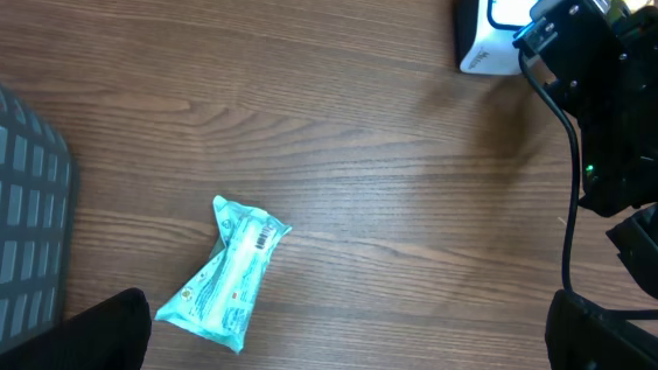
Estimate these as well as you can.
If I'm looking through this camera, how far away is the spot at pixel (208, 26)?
Roughly 16.5 inches
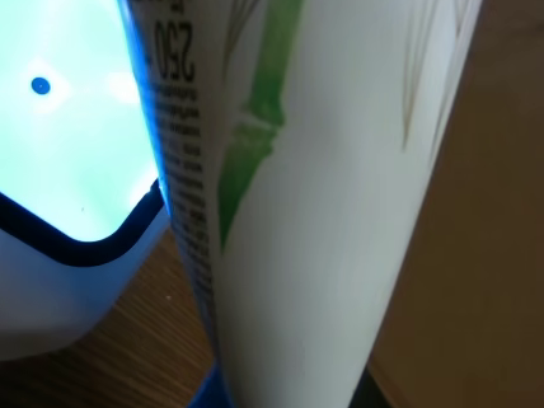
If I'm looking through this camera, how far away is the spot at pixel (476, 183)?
Roughly 9.3 inches
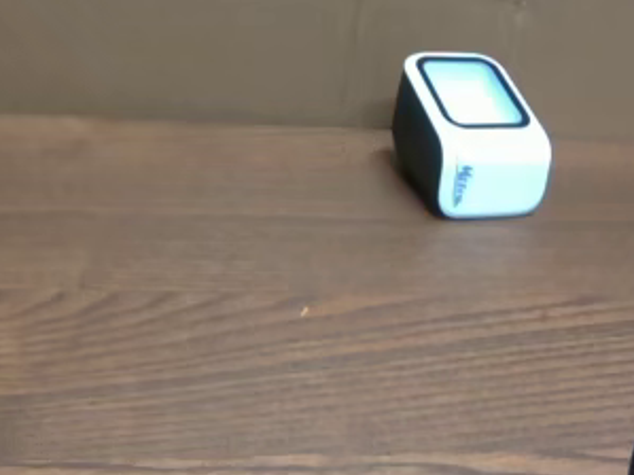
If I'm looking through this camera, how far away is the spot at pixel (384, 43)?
Roughly 24.3 inches
